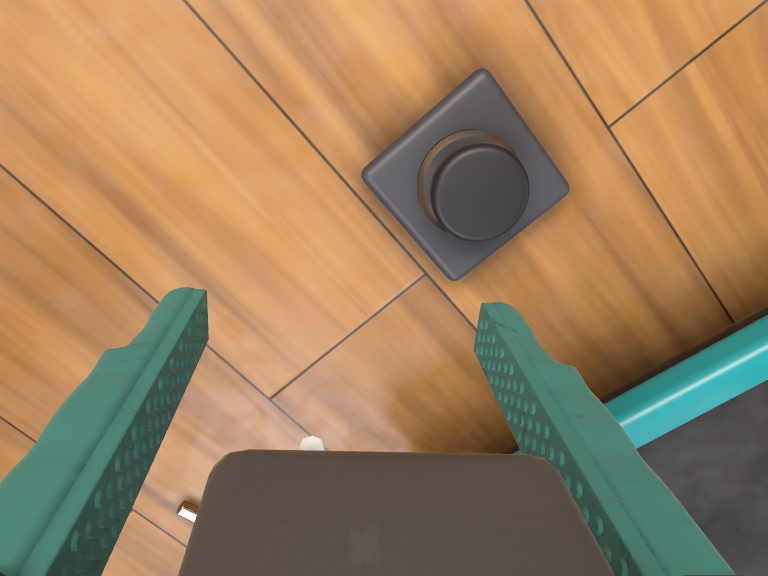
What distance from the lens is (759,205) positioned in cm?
35.9

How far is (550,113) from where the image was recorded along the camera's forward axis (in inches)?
12.85

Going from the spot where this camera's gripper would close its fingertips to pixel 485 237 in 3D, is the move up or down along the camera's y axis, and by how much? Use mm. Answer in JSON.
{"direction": "up", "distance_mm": 37}

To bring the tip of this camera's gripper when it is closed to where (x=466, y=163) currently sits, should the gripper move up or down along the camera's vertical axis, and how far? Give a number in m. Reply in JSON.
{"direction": "up", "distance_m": 0.072}

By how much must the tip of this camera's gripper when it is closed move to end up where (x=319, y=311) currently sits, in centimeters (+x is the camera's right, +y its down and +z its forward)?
(-3.1, 0.5, 19.5)

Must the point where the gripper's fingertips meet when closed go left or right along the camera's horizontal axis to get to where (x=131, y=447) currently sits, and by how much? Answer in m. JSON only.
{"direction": "left", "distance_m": 0.035}

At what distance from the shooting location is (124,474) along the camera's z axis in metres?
0.097

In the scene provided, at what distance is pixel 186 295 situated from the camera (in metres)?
0.153

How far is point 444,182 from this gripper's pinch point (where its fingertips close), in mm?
137

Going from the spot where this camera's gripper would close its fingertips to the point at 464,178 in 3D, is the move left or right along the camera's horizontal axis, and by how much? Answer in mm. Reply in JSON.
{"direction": "right", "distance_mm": 52}

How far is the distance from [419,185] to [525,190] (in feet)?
0.190

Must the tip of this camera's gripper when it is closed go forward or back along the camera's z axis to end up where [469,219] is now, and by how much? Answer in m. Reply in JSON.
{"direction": "forward", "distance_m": 0.123}

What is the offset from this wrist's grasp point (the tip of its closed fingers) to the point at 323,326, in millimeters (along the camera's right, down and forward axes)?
(-28, 16, 199)

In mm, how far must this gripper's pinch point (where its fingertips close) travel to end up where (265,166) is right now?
186

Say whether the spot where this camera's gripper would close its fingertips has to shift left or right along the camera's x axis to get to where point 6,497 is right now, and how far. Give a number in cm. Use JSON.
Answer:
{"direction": "left", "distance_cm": 4.4}

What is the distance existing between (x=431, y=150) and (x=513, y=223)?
0.060 m

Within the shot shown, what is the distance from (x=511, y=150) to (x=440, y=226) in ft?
0.186

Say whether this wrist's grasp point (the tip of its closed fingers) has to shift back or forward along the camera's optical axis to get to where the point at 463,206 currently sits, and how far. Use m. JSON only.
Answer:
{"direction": "forward", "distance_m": 0.120}

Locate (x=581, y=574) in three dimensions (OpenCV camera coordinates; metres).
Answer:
(0.014, 0.020, 0.039)

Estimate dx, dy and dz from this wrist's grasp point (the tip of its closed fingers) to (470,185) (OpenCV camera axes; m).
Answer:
(0.056, -0.062, 0.116)
